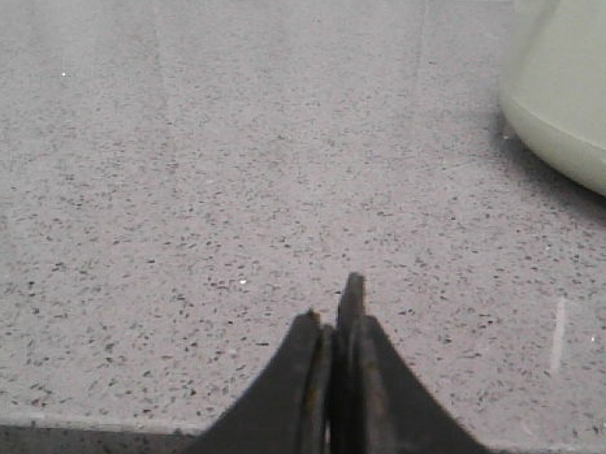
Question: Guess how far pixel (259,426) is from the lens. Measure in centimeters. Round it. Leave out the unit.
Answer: 8

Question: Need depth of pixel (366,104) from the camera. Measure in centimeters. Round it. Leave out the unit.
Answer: 42

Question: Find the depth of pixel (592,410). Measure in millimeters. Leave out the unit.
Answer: 190

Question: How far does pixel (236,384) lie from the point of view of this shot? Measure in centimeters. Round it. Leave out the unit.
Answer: 20

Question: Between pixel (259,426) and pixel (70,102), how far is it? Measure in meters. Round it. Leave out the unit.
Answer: 0.37

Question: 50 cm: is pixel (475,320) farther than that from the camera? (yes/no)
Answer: No

